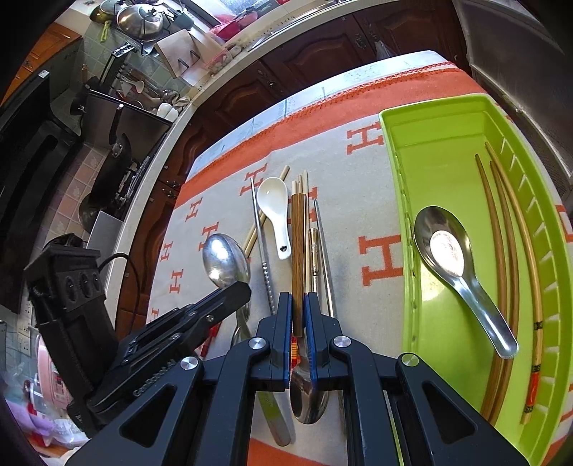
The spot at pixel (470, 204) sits 5.4 in from the camera.
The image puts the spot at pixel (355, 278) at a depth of 7.0 in.
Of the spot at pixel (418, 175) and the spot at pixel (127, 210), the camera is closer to the spot at pixel (418, 175).
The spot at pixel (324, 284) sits 7.6 in from the camera.
